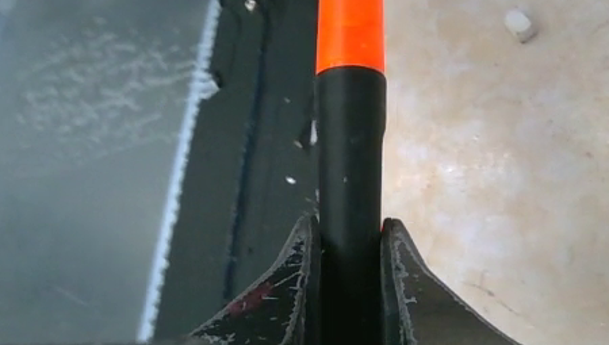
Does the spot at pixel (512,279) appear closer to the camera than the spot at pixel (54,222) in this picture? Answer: yes
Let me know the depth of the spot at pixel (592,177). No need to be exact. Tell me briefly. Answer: Roughly 27 cm.
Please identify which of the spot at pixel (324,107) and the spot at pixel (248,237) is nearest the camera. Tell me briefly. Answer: The spot at pixel (324,107), by the look of it.
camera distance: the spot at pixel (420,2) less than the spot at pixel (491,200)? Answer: no
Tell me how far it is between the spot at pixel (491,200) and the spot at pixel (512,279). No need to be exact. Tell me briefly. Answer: Just about 4 cm.
